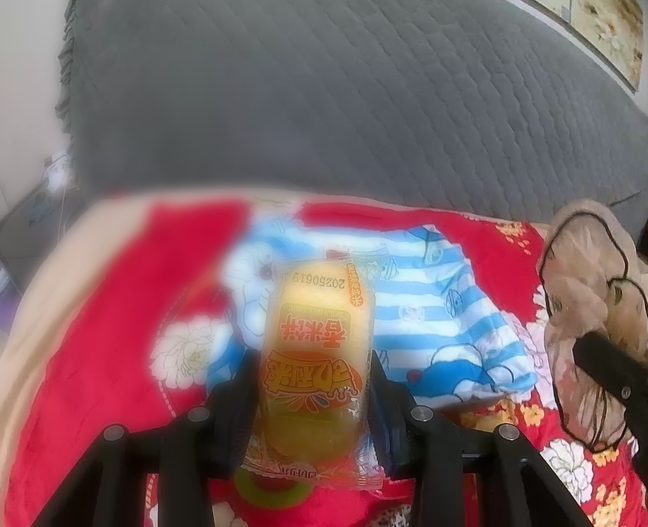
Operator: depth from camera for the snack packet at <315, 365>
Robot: 97 millimetres
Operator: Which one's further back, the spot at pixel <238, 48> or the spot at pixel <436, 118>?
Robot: The spot at pixel <436, 118>
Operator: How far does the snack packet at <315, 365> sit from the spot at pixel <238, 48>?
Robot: 586 millimetres
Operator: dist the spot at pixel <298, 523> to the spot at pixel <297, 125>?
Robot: 615 millimetres
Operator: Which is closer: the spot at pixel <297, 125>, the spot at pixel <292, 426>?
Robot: The spot at pixel <292, 426>
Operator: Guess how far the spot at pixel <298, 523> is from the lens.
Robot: 180 millimetres
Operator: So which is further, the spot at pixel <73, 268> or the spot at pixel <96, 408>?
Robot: The spot at pixel <73, 268>
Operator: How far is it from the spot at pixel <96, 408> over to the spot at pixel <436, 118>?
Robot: 741 millimetres
